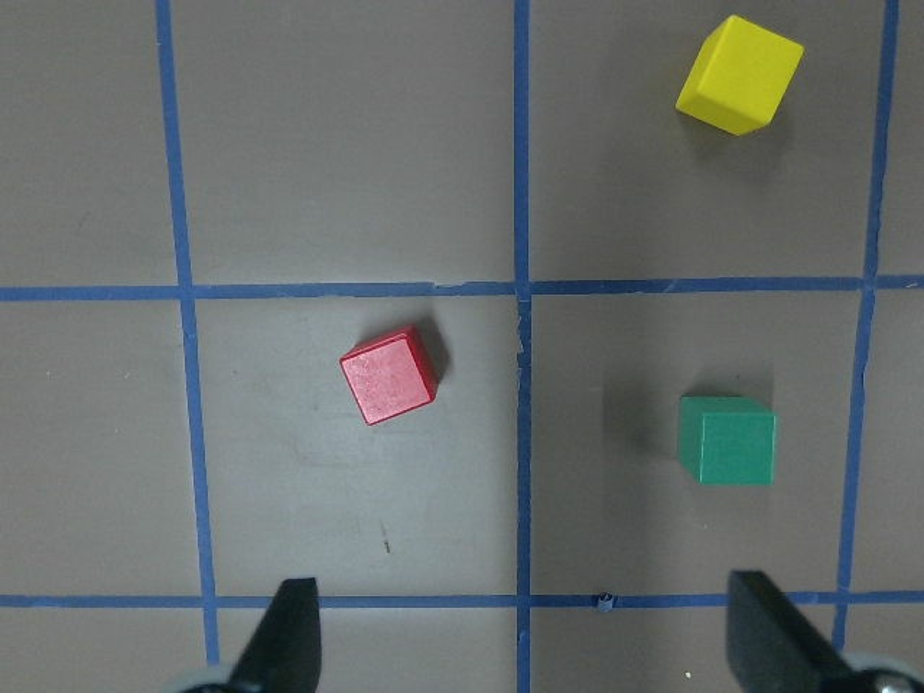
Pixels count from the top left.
<question>would 500 mm of forward travel leave the gripper short of the red block
Answer yes or no.</question>
<answer>no</answer>
<question>Estimate the sideways and vertical offset of the red block from the gripper's line of sight. Roughly is fine.</question>
<answer>left: 62 mm and up: 13 mm</answer>
